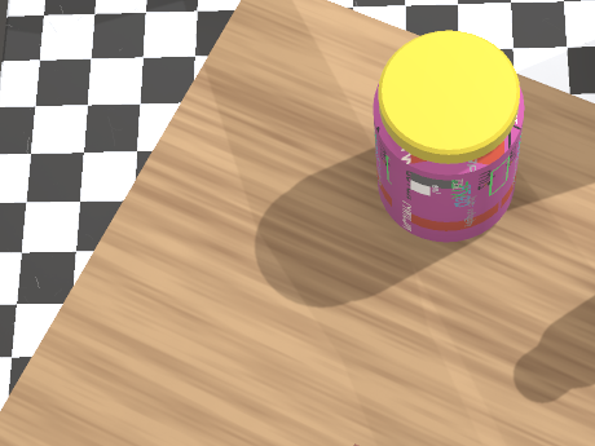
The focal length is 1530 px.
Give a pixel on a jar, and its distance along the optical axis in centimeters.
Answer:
(448,135), 82.5 centimeters

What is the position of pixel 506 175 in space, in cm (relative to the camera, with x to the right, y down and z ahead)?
(11.9, -2.7, 87.3)

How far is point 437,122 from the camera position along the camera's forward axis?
0.829 metres

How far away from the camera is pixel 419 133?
2.712ft

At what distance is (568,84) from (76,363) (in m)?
0.352

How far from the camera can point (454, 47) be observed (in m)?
0.847

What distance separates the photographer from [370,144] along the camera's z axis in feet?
3.148

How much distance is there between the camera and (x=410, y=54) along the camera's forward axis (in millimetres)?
847

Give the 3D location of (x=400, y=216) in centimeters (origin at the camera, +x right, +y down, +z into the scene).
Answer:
(6.1, -0.4, 91.5)

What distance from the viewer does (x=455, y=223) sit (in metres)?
0.897

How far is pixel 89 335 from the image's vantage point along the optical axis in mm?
922

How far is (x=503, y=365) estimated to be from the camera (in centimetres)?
89.4
